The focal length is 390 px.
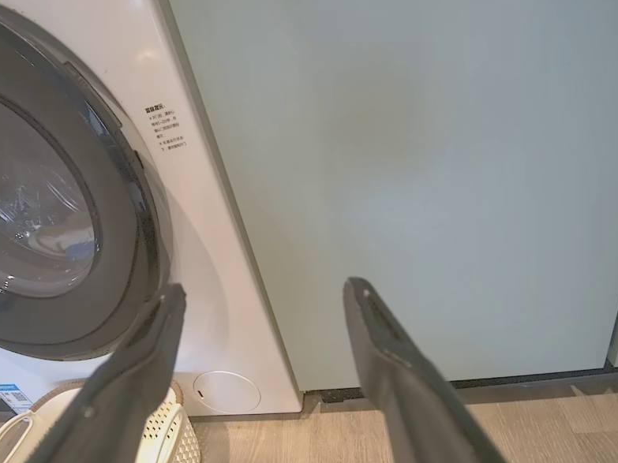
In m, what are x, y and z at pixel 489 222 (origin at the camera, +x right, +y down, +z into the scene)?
(0.187, -0.009, 0.422)

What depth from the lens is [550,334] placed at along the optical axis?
50.0cm

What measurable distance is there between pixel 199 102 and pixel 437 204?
260 mm

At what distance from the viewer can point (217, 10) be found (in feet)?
1.06

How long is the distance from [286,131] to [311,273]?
172mm

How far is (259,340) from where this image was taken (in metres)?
0.52

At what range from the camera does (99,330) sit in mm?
484

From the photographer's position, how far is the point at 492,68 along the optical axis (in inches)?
13.64

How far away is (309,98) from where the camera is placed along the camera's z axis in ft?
1.18

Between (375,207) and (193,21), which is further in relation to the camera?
(375,207)

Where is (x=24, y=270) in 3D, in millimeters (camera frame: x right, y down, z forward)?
(-420, 58, 520)

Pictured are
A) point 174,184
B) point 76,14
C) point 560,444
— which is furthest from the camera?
point 560,444

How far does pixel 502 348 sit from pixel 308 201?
1.060 ft

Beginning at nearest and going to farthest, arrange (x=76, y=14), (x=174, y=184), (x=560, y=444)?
(x=76, y=14) → (x=174, y=184) → (x=560, y=444)

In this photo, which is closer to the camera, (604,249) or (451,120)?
(451,120)

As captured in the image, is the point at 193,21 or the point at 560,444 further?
the point at 560,444

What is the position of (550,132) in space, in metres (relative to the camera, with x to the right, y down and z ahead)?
(0.220, -0.090, 0.374)

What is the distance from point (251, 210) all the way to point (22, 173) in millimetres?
292

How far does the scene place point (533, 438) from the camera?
1.781 ft

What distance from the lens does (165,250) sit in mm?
444

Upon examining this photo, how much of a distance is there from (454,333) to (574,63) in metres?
0.32

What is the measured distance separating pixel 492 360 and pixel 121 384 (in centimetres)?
55.1

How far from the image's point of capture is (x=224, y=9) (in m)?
0.32
